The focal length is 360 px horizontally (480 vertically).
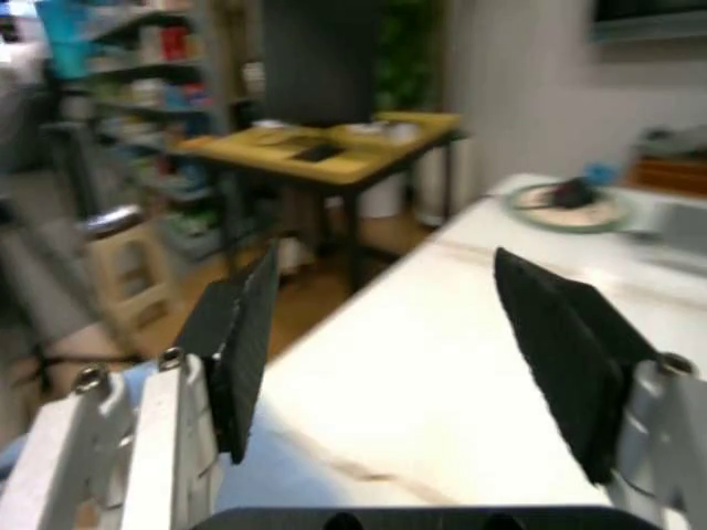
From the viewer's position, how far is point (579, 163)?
86.34 inches

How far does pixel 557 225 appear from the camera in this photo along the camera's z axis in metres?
0.65

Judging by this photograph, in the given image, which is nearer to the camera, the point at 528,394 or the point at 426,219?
the point at 528,394

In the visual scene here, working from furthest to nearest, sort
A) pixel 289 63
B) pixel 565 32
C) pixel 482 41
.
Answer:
pixel 482 41 > pixel 565 32 > pixel 289 63

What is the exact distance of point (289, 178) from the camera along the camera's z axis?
1.32m

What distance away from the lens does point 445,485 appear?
316 millimetres

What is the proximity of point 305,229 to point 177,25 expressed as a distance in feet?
4.74

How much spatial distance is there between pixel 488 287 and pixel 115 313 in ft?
6.78

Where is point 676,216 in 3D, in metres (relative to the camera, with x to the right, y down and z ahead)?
(0.546, -0.063, 0.596)

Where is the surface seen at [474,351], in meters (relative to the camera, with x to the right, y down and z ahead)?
(0.150, 0.078, 0.437)

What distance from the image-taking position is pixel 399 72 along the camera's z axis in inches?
90.90

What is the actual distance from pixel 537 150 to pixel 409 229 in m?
0.93

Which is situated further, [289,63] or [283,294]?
[283,294]

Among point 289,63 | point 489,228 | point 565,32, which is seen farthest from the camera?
point 565,32

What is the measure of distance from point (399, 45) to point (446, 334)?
2.10 m

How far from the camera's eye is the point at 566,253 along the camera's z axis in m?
0.58

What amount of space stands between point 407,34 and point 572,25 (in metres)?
0.95

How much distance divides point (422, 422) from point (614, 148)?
2304 mm

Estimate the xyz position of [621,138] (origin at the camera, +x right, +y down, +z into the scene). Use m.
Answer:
(1.532, -0.550, 2.017)

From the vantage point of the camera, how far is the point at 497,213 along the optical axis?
28.40 inches

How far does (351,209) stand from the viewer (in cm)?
117.6

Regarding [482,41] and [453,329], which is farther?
[482,41]

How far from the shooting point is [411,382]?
0.41 m
